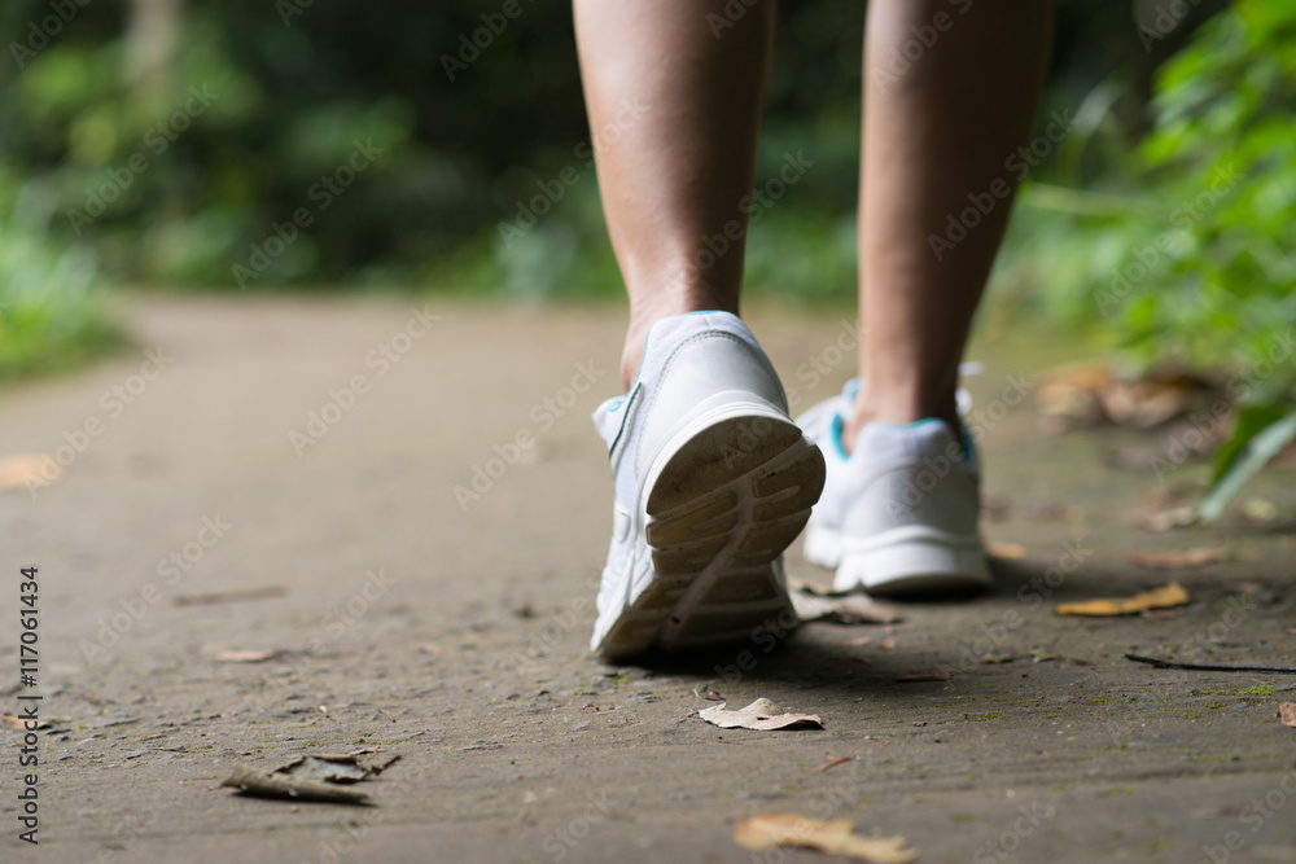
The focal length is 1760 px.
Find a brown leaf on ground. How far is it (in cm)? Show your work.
Position in the image: (1129, 602)
Endpoints: (1058, 613), (1187, 593)
Size in pixels = √((1187 − 1058)² + (613 − 593)²) = 131 px
Real size ≈ 8.1 cm
Distance from the camera = focal length × real size ÷ size in pixels = 1760 × 8.1 ÷ 131 = 108.8 cm
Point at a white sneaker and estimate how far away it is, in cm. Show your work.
Position in the image: (700, 491)
Endpoints: (682, 647), (721, 312)
Size in pixels = √((721 − 682)² + (647 − 312)²) = 337 px
Real size ≈ 17.8 cm
Distance from the camera = focal length × real size ÷ size in pixels = 1760 × 17.8 ÷ 337 = 93.0 cm
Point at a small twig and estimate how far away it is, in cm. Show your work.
Position in the image: (292, 788)
Endpoints: (226, 780), (371, 802)
Size in pixels = √((371 − 226)² + (802 − 780)²) = 147 px
Real size ≈ 6.9 cm
Distance from the camera = focal length × real size ÷ size in pixels = 1760 × 6.9 ÷ 147 = 82.6 cm
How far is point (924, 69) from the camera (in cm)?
113.6
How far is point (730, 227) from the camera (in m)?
0.975
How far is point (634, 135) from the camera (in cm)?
97.5
